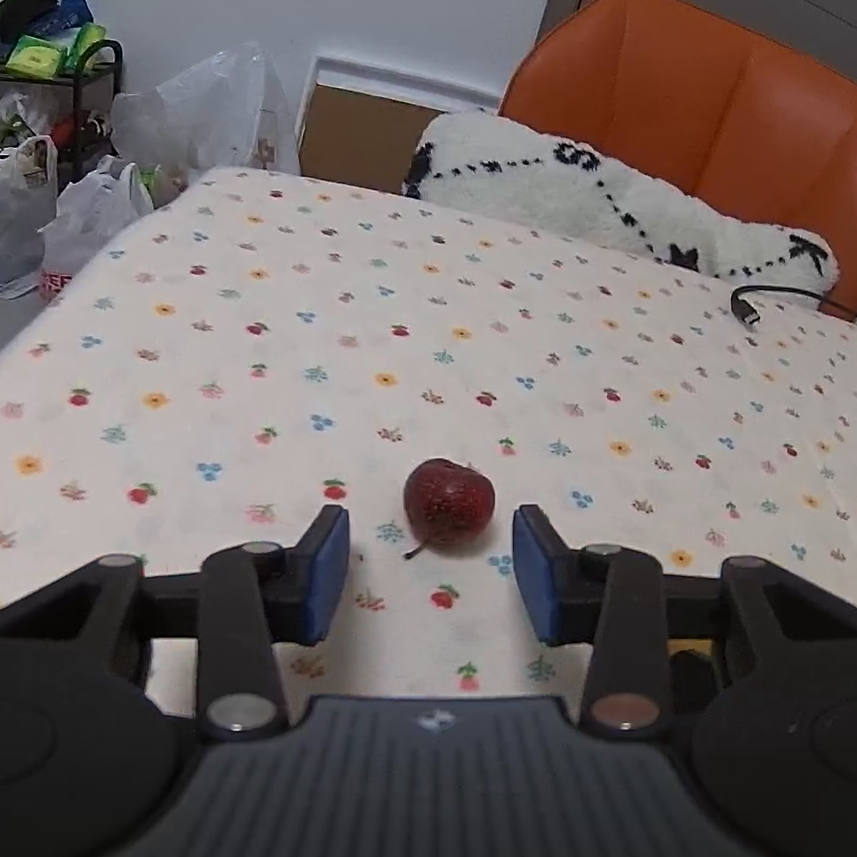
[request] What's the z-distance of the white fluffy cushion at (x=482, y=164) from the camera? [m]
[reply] About 0.636 meters.
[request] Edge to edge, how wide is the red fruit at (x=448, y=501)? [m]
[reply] About 0.025 meters.
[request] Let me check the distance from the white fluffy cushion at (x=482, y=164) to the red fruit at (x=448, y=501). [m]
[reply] About 0.524 meters.
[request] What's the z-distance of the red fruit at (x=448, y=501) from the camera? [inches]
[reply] About 6.7 inches.
